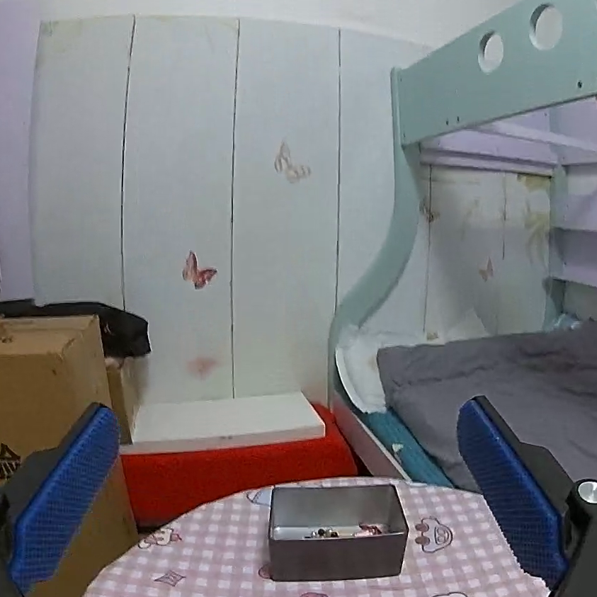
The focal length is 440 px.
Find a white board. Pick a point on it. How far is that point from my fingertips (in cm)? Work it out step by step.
Where the fingertips would meet: at (288, 395), depth ~ 13.1 cm
White board: at (287, 143), depth ~ 152.6 cm
Ahead = object depth - fingertip depth = 152.6 - 13.1 = 139.5 cm
Right of the fingertips ~ -0.7 cm
Down from the fingertips ~ -52.6 cm
Straight-line distance = sqrt(ahead**2 + right**2 + down**2) = sqrt(139.5**2 + (-0.7)**2 + (-52.6)**2) = 149.1 cm
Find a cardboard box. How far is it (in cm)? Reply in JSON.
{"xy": [122, 370], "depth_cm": 123.1}
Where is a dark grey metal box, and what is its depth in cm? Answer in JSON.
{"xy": [299, 510], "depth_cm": 46.5}
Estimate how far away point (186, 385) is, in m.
1.57
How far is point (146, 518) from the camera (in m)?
1.22
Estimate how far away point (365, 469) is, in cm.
141.4
